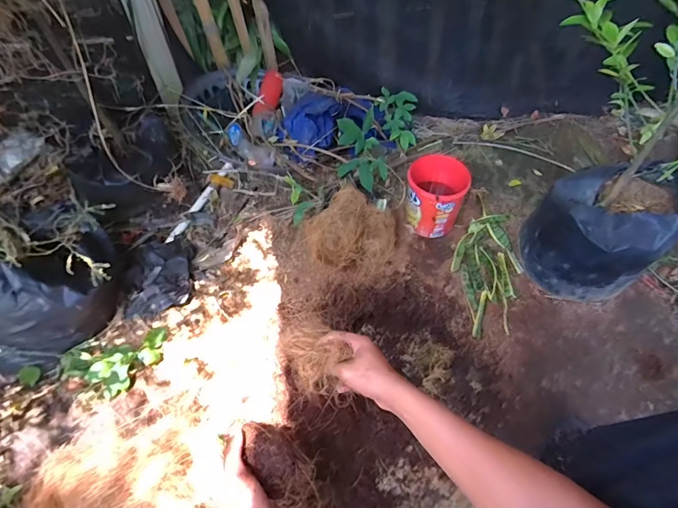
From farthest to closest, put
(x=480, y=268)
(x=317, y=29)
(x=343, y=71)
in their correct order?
1. (x=343, y=71)
2. (x=317, y=29)
3. (x=480, y=268)

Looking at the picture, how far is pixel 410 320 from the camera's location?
855mm

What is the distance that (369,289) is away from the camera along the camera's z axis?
89.3 centimetres

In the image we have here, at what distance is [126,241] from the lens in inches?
39.41

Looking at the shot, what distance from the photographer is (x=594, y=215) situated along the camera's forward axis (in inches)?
28.99

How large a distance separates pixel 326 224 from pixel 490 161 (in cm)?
57.3

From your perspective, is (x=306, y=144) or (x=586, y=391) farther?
(x=306, y=144)

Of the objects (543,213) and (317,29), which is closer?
(543,213)

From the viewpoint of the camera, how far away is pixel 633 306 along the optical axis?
0.866m

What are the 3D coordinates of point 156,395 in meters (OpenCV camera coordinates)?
(-0.349, 0.270, 0.789)

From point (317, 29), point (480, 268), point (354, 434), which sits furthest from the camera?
point (317, 29)

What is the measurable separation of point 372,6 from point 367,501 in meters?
1.169

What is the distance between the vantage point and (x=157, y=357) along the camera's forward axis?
0.820 m

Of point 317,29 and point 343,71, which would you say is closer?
point 317,29

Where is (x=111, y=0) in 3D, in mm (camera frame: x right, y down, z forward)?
(-572, -640, 984)

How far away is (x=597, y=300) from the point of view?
84.8 cm

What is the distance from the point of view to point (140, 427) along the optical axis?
2.471 ft

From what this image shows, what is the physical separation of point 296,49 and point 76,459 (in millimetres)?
1103

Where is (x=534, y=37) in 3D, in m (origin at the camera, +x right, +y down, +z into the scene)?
(0.583, -0.646, 1.130)

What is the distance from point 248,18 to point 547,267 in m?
1.018

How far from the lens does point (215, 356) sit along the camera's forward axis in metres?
0.827

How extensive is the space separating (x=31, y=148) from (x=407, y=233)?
104.5 cm

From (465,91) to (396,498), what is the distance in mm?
1134
